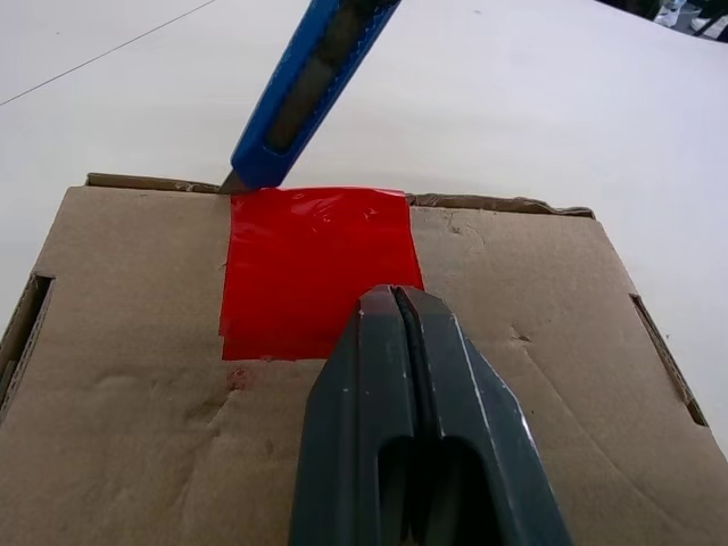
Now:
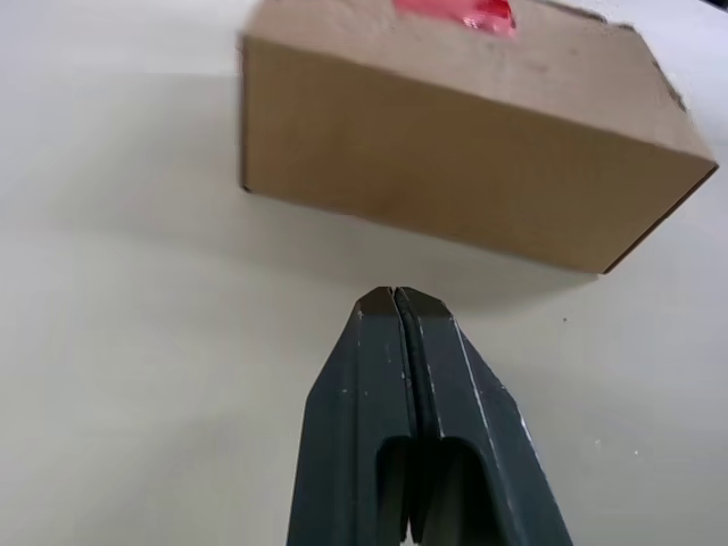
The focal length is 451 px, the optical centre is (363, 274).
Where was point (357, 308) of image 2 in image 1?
on the gripper
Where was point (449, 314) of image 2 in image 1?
on the gripper
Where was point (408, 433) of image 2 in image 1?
on the gripper
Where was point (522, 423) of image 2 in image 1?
on the gripper
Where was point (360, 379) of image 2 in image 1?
on the gripper
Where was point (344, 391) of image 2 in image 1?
on the gripper
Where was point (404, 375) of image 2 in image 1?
on the gripper
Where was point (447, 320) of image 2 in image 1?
on the gripper
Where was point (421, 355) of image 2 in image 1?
on the gripper
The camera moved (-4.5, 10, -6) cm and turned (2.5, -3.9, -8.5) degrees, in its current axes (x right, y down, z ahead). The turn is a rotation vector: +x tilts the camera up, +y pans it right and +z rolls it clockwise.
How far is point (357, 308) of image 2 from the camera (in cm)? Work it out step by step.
Same point in image 1: it moves with the camera, so can't triangulate
Depth by eye ≈ 7.6 cm
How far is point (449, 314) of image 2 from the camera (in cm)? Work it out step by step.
Same point in image 1: it moves with the camera, so can't triangulate
Depth by eye ≈ 7.3 cm
